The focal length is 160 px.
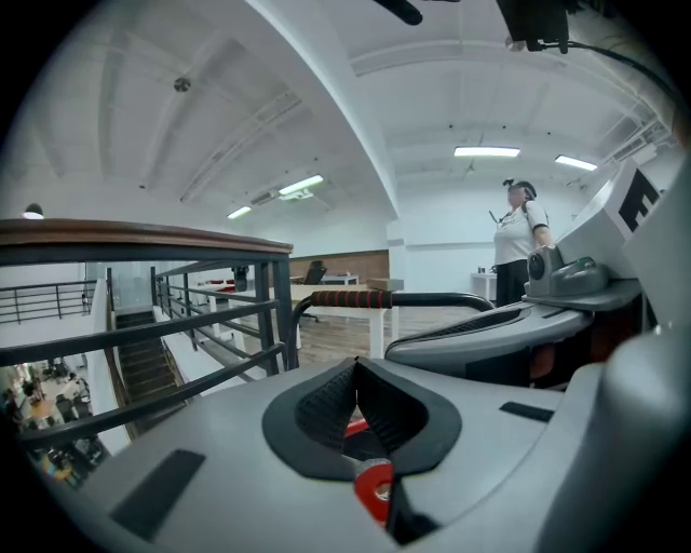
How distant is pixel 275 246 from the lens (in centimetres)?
57.5

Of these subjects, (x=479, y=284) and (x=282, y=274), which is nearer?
(x=282, y=274)

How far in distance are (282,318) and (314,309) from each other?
0.677 ft

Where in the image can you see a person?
(519, 239)

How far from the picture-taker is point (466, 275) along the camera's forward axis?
338.5 centimetres

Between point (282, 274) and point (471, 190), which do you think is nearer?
point (282, 274)

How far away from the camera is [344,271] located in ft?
15.317

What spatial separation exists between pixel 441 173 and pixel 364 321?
12.046ft

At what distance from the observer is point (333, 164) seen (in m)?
3.281

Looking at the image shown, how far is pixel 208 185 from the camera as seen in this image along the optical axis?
330.3 cm

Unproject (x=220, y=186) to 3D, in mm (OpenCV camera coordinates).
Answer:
(-3626, -2567, 3502)

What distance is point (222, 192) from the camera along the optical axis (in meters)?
3.846

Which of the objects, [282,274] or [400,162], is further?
[400,162]

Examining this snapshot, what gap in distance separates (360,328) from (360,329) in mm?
29

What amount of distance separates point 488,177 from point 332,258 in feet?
15.435

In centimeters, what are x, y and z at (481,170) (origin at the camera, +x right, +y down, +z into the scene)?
(302.0, -251.4, 278.5)

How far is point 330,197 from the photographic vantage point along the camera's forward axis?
15.173 ft

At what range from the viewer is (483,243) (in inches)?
124.30
